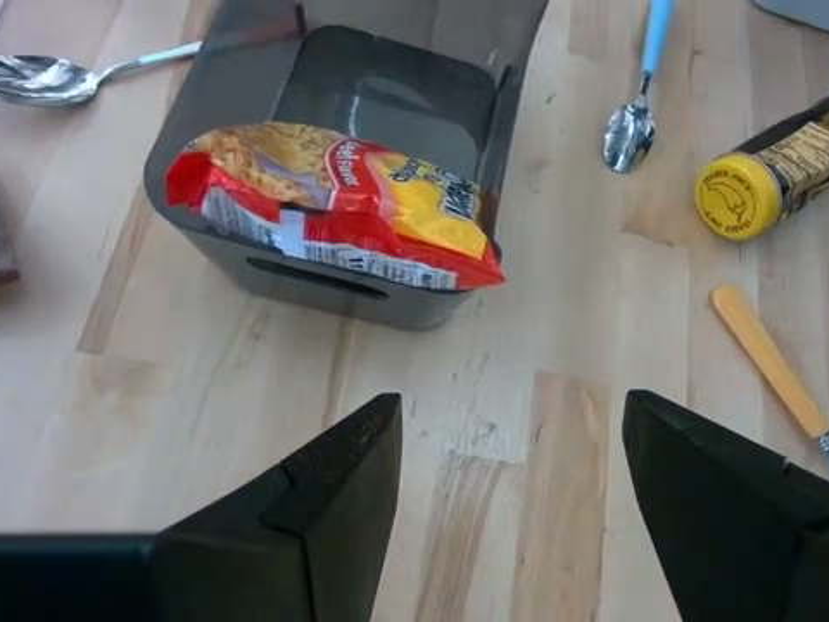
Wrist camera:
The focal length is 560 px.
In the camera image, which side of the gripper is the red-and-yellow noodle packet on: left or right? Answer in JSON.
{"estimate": "left"}
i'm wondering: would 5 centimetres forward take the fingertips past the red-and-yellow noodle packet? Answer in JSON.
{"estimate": false}
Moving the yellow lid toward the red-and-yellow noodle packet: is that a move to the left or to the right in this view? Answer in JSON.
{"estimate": "left"}
